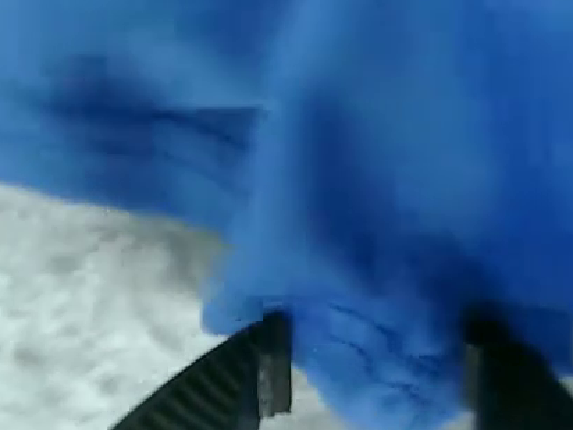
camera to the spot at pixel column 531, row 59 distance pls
10.1 cm

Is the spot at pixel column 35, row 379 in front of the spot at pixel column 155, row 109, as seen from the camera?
no

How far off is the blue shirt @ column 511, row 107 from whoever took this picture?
10.5 cm

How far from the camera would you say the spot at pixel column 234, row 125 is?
11.6 cm

